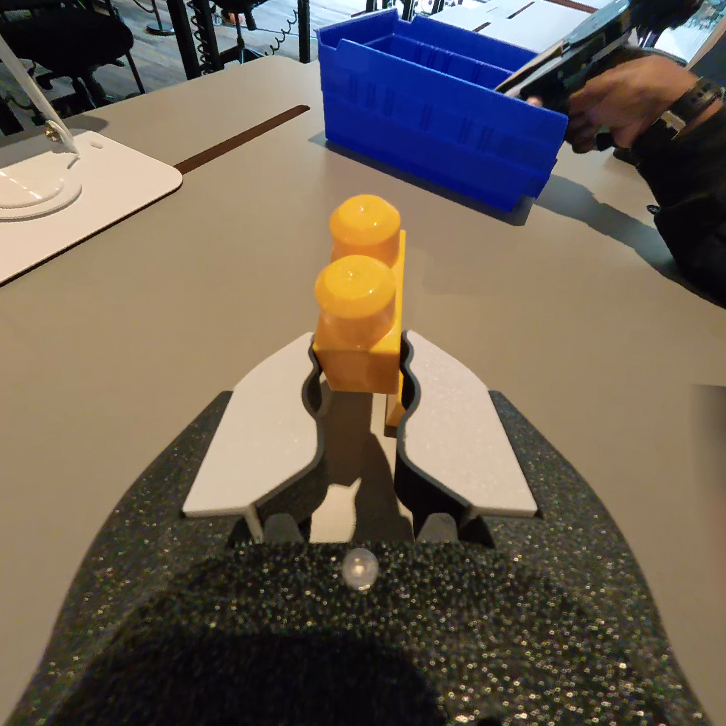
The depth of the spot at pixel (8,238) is 0.244 m.
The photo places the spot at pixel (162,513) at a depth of 0.061 m.
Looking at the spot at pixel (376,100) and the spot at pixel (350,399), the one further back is the spot at pixel (376,100).
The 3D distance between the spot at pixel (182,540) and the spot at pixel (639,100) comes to 0.478 m.
